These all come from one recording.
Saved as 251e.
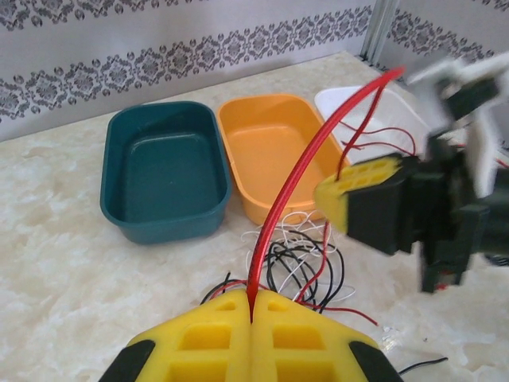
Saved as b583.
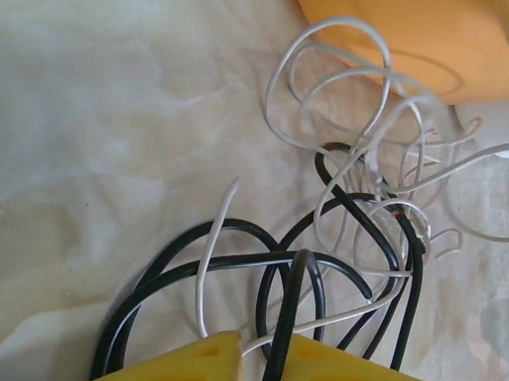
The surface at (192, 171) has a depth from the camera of 0.107 meters.
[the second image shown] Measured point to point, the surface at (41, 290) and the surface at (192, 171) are 0.046 meters apart.
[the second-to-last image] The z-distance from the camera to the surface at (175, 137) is 0.554 meters.
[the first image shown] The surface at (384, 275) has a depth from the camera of 0.402 meters.
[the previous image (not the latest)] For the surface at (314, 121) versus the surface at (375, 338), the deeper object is the surface at (314, 121).
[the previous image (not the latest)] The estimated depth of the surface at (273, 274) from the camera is 0.399 meters.
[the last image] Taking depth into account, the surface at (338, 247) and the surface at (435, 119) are 0.129 meters apart.
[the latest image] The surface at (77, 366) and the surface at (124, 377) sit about 0.022 meters from each other.
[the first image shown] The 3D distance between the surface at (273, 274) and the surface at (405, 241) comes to 0.215 meters.
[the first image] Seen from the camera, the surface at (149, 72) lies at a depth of 0.589 meters.
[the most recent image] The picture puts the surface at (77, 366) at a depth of 0.083 meters.
